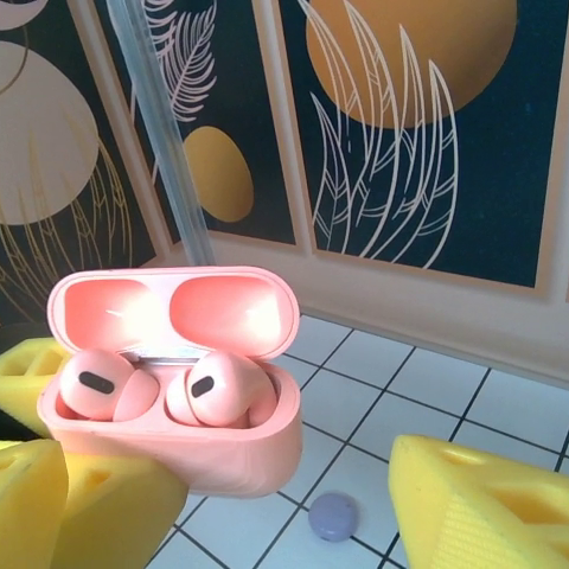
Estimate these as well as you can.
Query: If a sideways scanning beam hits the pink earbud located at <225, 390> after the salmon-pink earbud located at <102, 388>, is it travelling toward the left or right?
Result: right
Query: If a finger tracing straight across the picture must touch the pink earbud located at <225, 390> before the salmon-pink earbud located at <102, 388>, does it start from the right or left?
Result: right
